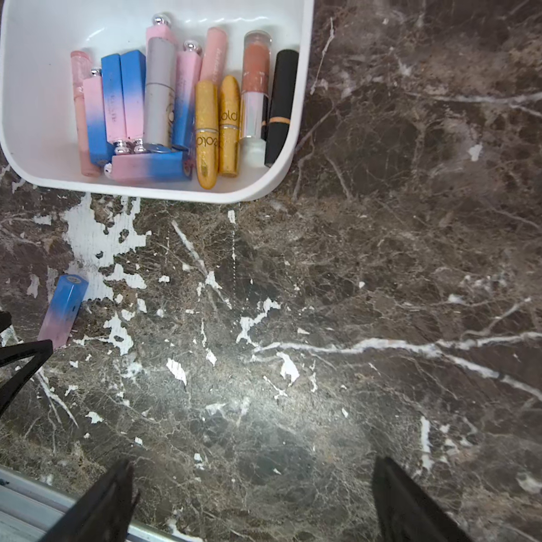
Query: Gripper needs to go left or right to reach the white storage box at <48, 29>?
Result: Left.
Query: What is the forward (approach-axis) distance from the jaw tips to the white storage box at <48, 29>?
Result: 265 millimetres.
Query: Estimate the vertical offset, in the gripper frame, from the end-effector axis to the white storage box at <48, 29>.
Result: 147 millimetres up.
